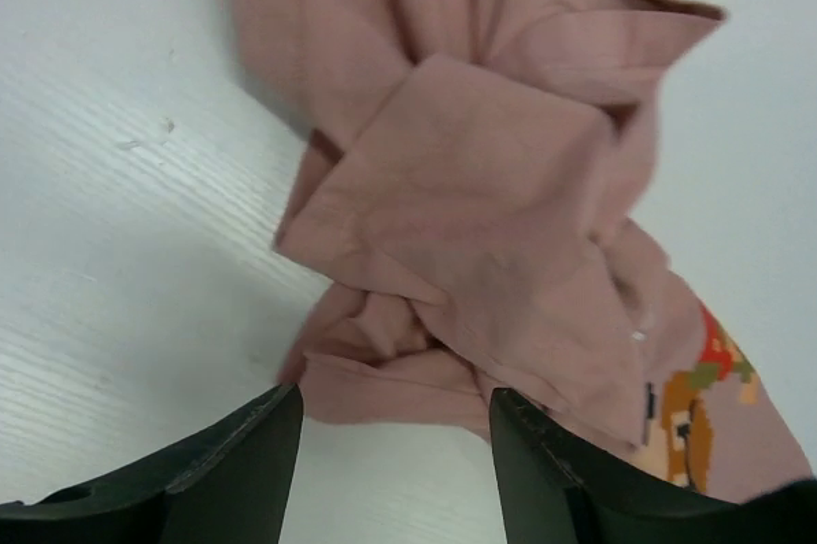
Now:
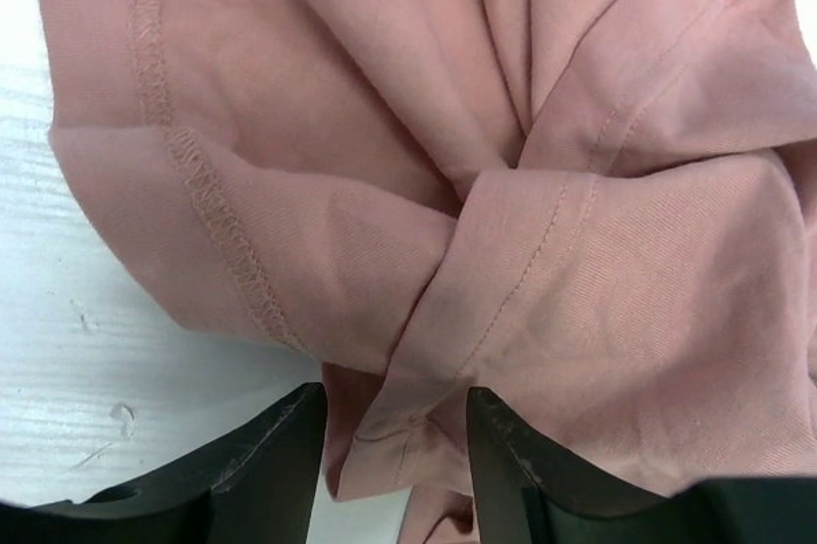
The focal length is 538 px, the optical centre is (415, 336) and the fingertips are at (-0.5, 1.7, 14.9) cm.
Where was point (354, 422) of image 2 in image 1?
[308, 192]
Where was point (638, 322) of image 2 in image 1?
[508, 174]
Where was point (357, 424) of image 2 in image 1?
[310, 194]
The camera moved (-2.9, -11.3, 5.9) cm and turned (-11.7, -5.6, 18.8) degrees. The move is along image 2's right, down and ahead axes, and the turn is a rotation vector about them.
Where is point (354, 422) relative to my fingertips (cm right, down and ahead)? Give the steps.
Same point in image 1: (308, 192)
Lens distortion: small
Without the rotation = (308, 192) rotated by (11.7, 5.6, -18.8) degrees = (294, 109)
Shift in y = 109 - 422 = -313 px
Pixels from centre = 109 - 336 = -227 px
Depth = (focal length * move down - pixels from centre * move ahead) / shift = (538 * (-11.3) - (-227) * 5.9) / (-313) = (-6079.4 - (-1339.3)) / (-313) = -4740.1 / (-313) = 15.1 cm
Right of the camera = (x - centre x) * depth / focal length = (354 - 415) * 15.1 / 538 = -1.7 cm
Down from the camera = (y - centre y) * depth / focal length = (422 - 336) * 15.1 / 538 = 2.4 cm
From the fingertips = (right, down, depth) - fingertips = (-1.7, 2.4, 15.1) - (-0.5, 1.7, 14.9) = (-1.2, 0.7, 0.2) cm
Between the fingers? yes
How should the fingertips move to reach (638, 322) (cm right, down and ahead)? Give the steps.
Same point in image 1: (508, 174)
Lens distortion: small
Without the rotation = (508, 174) rotated by (11.7, 5.6, -18.8) degrees = (490, 8)
Shift in y = 8 - 322 = -314 px
Pixels from centre = 8 - 336 = -328 px
Depth = (focal length * move down - pixels from centre * move ahead) / shift = (538 * (-11.3) - (-328) * 5.9) / (-314) = (-6079.4 - (-1935.2)) / (-314) = -4144.2 / (-314) = 13.2 cm
Right of the camera = (x - centre x) * depth / focal length = (638 - 415) * 13.2 / 538 = 5.5 cm
Down from the camera = (y - centre y) * depth / focal length = (322 - 336) * 13.2 / 538 = -0.3 cm
From the fingertips = (right, down, depth) - fingertips = (5.5, -0.3, 13.2) - (-0.5, 1.7, 14.9) = (6.0, -2.0, -1.7) cm
Between the fingers? no
